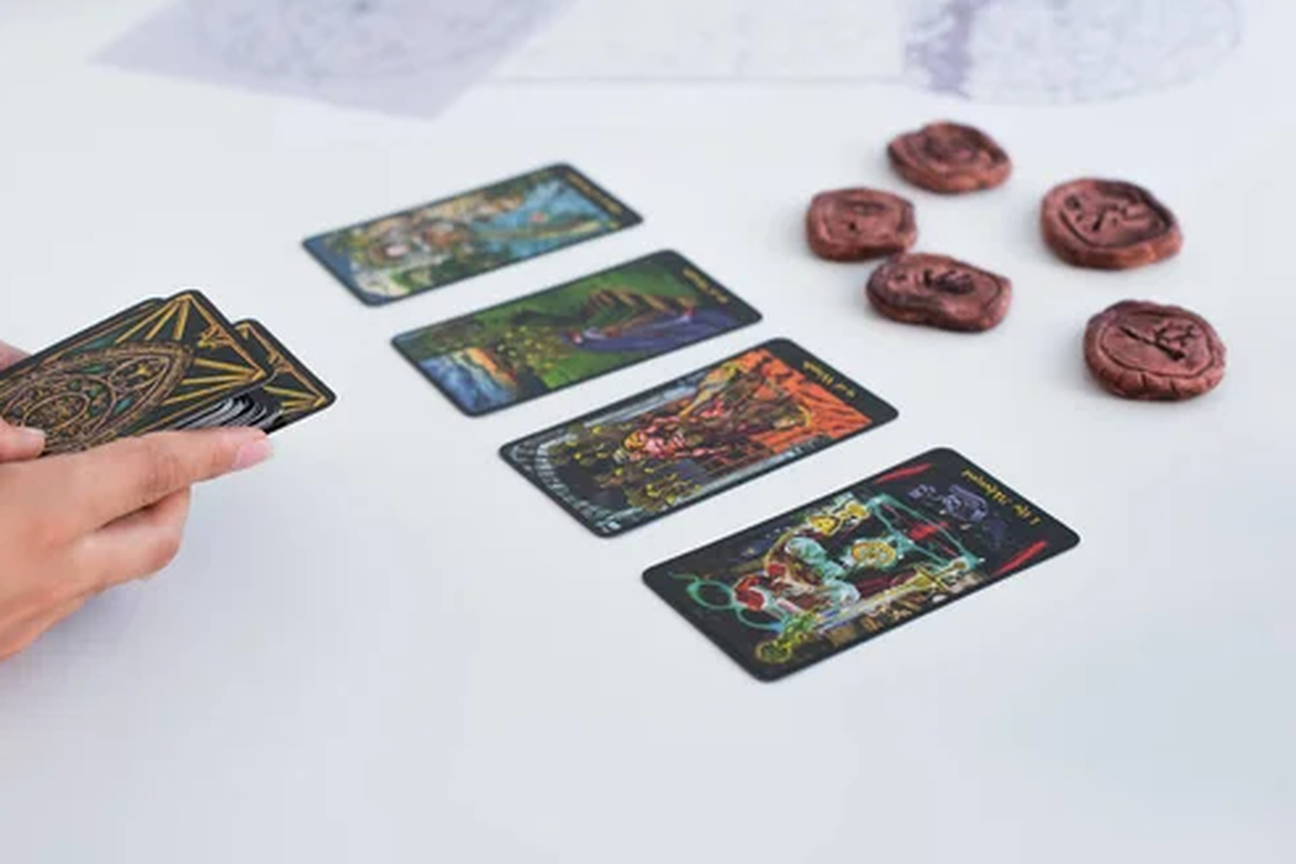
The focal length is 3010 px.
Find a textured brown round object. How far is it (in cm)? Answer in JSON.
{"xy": [1155, 351], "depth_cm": 81.9}
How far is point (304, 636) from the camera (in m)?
0.750
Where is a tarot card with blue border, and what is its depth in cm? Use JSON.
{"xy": [860, 562], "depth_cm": 75.8}
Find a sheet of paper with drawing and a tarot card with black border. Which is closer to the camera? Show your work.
Sheet of paper with drawing: at (886, 14), depth ≈ 104.3 cm
Tarot card with black border: at (101, 385), depth ≈ 79.5 cm
Compare the depths: 79.5 < 104.3
Closer to the camera: tarot card with black border
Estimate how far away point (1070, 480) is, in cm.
78.2
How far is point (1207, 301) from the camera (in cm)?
85.0
